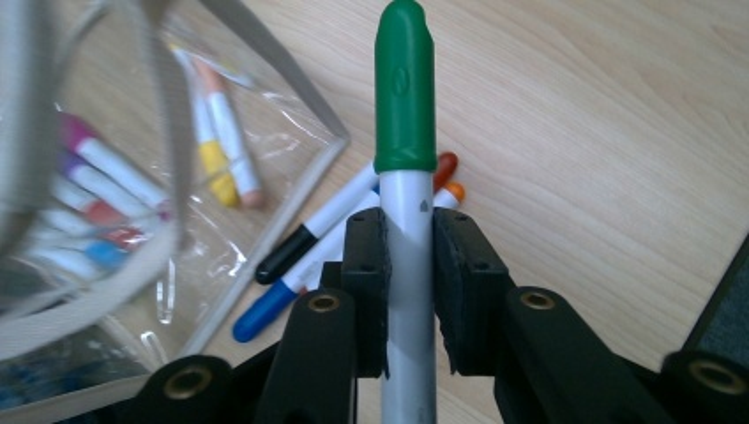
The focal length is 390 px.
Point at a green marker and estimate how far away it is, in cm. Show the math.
Location: (403, 46)
Edges: (384, 211), (431, 211)
Apparent size = 431 - 384 = 47 px
Real size ~ 1.3 cm
Depth = focal length * real size / apparent size = 390 * 1.3 / 47 = 10.8 cm
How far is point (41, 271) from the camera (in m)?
0.26
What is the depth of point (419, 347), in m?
0.10
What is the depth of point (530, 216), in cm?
24.9
